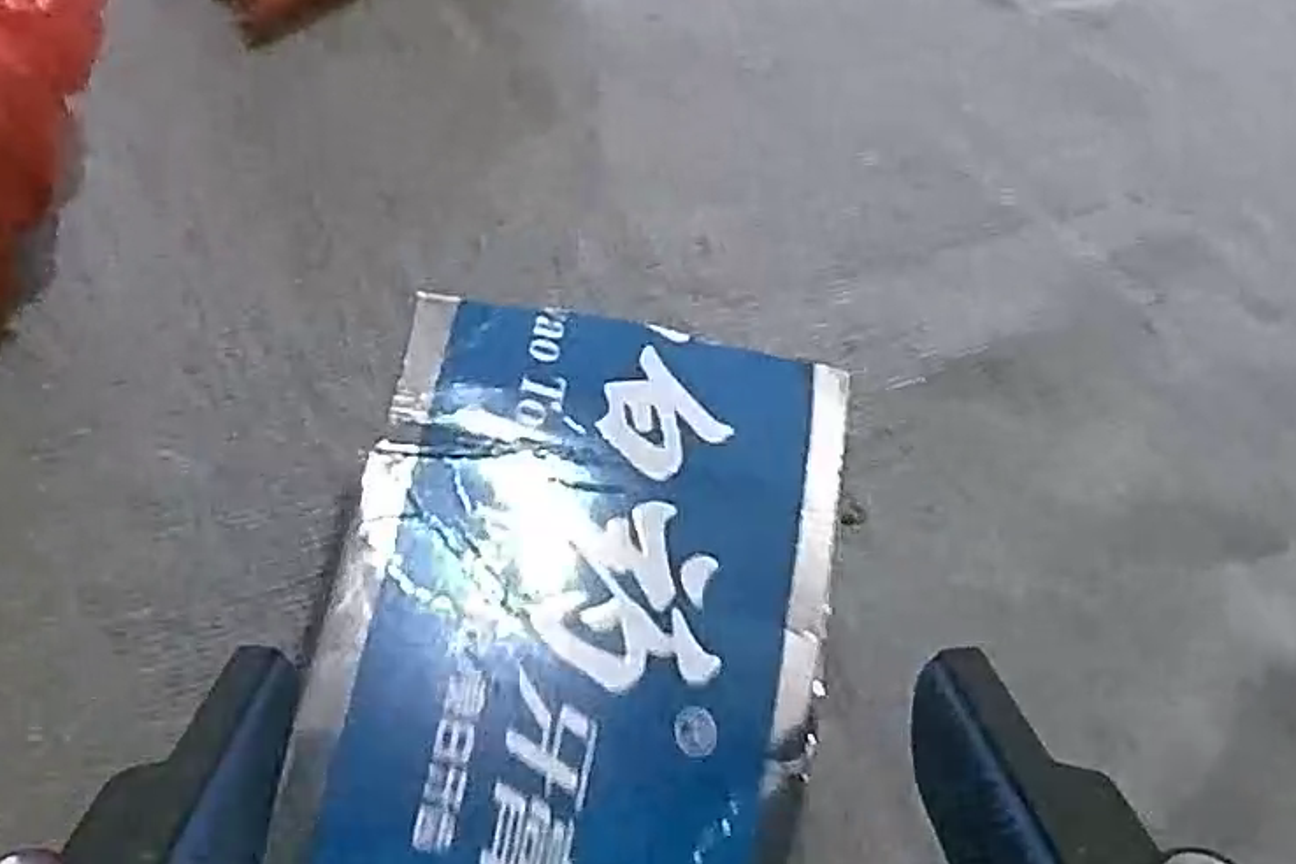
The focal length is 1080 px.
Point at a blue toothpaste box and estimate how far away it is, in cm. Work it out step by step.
Location: (561, 699)
Edge pixels: (314, 657), (808, 749)
Span in pixels = sqrt((808 - 314)^2 + (749 - 657)^2) = 502 px
True span ≈ 6.4 cm
Distance = focal length * true span / span in pixels = 1080 * 6.4 / 502 = 13.8 cm
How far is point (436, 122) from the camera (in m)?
0.17
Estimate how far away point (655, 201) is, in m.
0.18
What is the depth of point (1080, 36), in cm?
25.0
